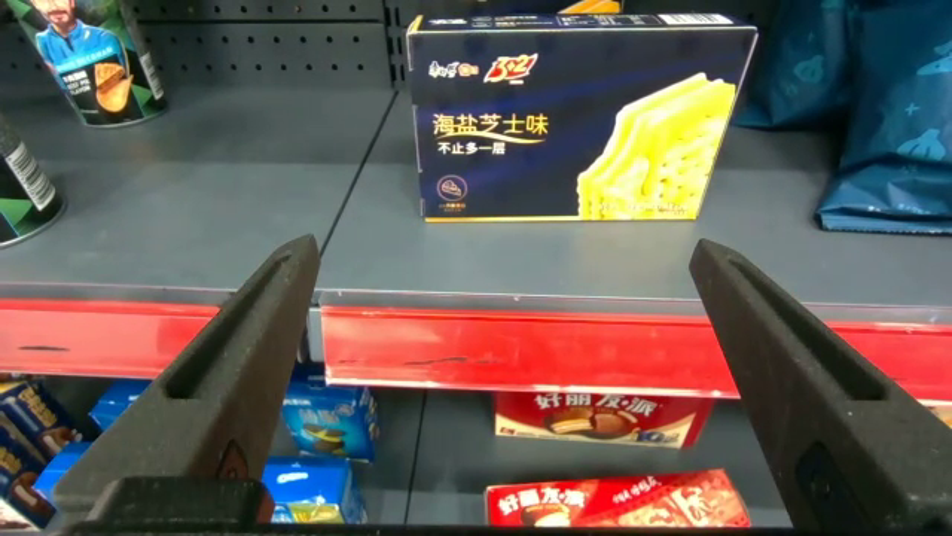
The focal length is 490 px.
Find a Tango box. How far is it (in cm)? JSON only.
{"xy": [652, 422], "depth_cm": 60.2}
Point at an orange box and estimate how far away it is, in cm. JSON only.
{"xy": [689, 499], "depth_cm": 47.2}
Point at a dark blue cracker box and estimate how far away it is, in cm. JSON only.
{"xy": [573, 104], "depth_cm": 26.1}
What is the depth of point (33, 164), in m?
0.284
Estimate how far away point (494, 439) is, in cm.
62.6
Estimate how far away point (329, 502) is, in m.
0.461
